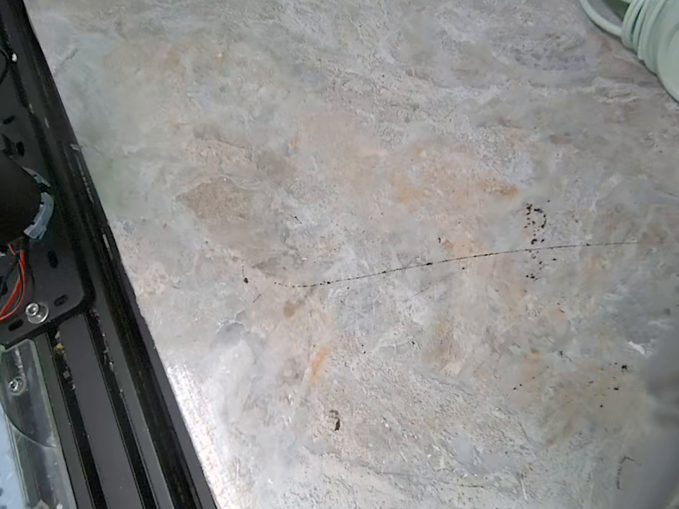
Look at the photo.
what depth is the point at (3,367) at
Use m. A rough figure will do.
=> about 0.36 meters
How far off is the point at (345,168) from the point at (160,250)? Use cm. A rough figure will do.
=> about 16 centimeters
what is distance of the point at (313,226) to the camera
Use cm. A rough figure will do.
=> about 37 centimeters
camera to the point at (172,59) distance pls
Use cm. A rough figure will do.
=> about 46 centimeters
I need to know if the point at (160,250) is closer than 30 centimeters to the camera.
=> no
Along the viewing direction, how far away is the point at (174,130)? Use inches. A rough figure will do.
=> about 17 inches
